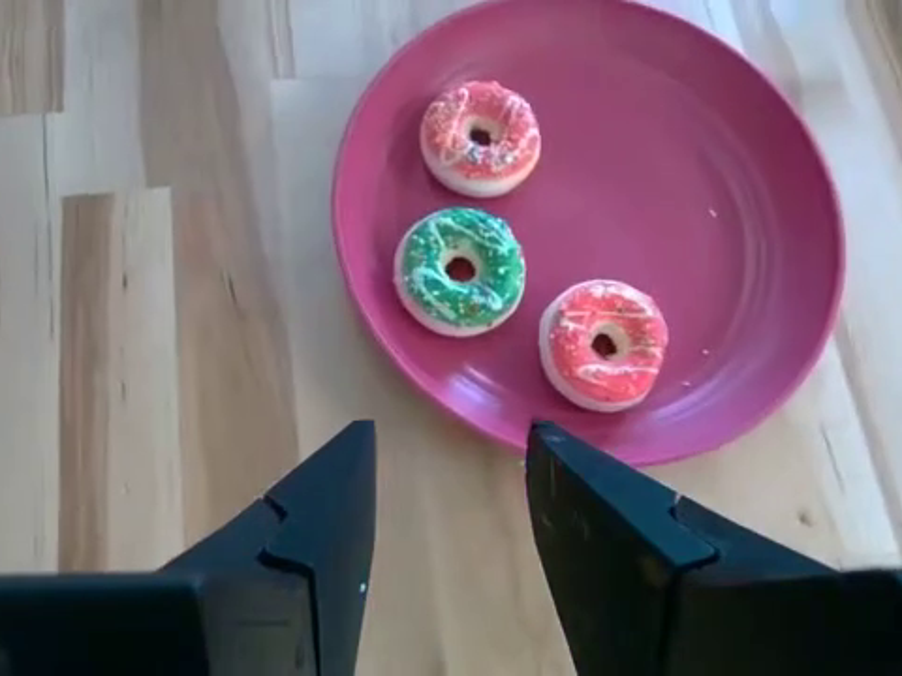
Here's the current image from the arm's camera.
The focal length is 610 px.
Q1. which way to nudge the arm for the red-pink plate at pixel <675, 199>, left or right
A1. right

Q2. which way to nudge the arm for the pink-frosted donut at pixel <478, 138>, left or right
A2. right

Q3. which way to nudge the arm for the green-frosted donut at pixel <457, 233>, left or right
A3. right

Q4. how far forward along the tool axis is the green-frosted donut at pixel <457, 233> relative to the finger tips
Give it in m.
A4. 0.137 m

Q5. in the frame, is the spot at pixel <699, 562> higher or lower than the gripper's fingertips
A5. lower

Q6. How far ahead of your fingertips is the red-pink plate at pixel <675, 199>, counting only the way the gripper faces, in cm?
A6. 16.9 cm

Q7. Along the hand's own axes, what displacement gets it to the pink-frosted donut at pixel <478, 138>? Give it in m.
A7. 0.024 m to the right, 0.046 m up, 0.177 m forward

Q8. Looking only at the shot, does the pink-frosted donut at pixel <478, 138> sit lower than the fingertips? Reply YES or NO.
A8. NO

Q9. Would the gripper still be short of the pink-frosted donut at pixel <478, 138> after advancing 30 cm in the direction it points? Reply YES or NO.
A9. NO

